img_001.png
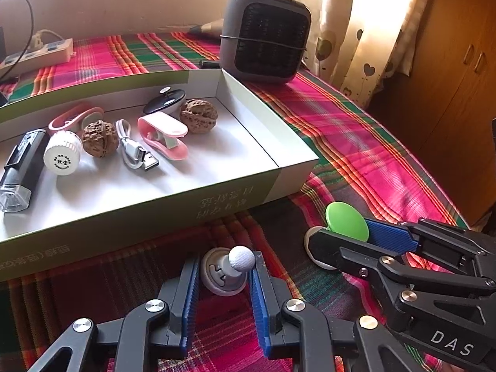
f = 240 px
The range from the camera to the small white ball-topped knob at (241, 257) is 10.2 centimetres.
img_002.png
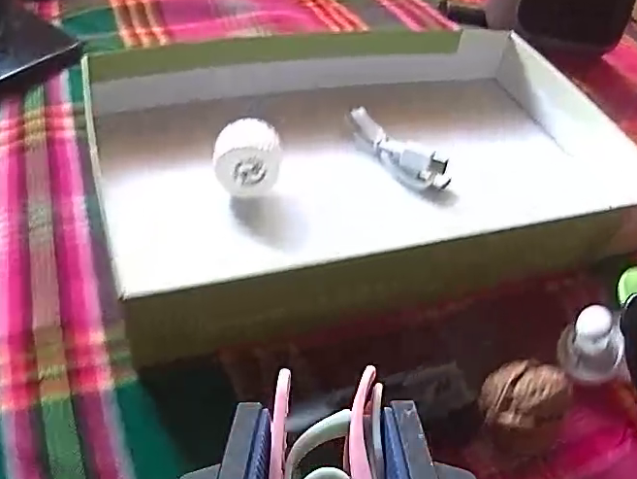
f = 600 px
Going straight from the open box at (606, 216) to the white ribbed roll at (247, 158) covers 14.6 centimetres.
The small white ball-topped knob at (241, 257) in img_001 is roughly 1.2 centimetres across.
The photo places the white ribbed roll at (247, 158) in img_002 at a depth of 22.9 centimetres.
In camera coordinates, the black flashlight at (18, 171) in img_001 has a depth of 11.2 centimetres.
